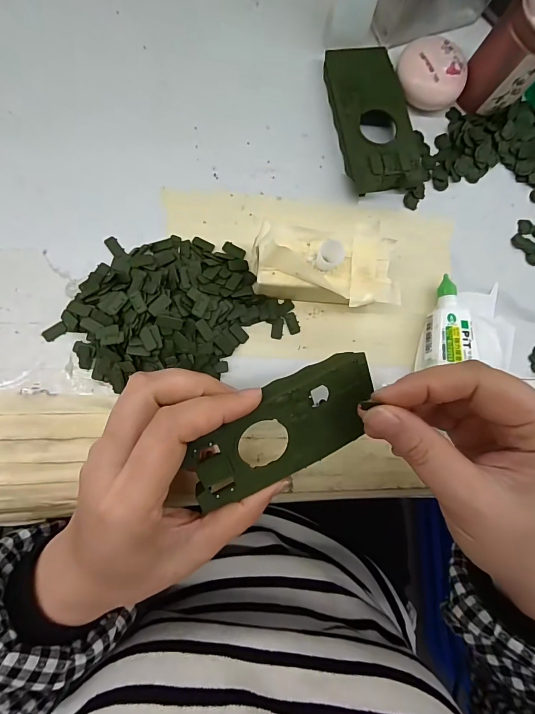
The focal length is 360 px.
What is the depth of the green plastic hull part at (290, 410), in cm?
18.5
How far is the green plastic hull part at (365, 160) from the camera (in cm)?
25.0
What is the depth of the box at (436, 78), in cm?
25.6
